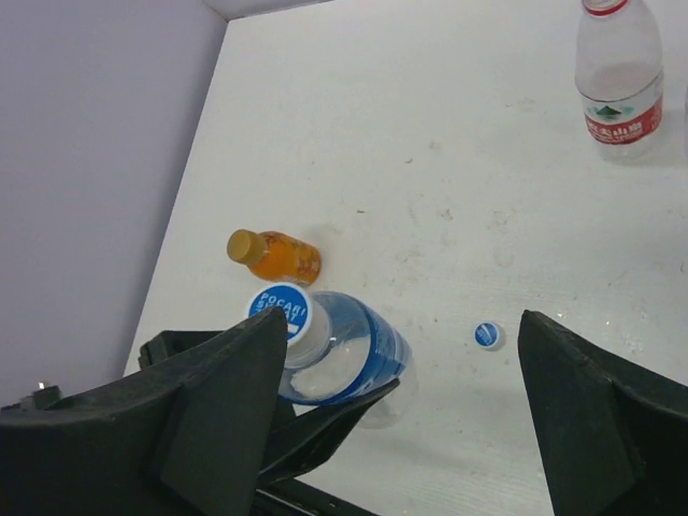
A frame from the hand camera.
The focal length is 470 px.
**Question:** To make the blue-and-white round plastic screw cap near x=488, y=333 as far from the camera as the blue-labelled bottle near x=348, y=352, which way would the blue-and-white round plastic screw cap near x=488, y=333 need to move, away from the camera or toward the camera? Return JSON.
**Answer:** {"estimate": "toward the camera"}

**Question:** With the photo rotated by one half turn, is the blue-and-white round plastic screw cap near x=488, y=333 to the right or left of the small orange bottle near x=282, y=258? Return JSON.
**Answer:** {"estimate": "left"}

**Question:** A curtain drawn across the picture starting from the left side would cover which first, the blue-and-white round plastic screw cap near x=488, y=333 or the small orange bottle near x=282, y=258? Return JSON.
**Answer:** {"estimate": "the small orange bottle"}

